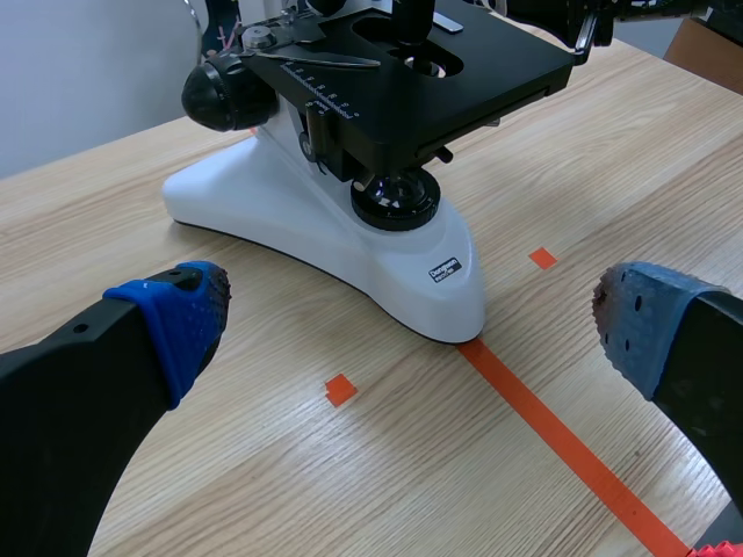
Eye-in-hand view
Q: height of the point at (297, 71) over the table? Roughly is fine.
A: Its height is 180 millimetres.
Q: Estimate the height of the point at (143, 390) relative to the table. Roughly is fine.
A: Its height is 221 millimetres.
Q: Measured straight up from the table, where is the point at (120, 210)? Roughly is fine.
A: It's 0 millimetres up.
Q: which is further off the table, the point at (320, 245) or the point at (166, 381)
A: The point at (166, 381) is higher.
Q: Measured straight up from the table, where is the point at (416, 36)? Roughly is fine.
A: It's 187 millimetres up.
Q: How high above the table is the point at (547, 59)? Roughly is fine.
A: Its height is 187 millimetres.
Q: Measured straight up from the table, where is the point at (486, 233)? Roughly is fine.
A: It's 0 millimetres up.
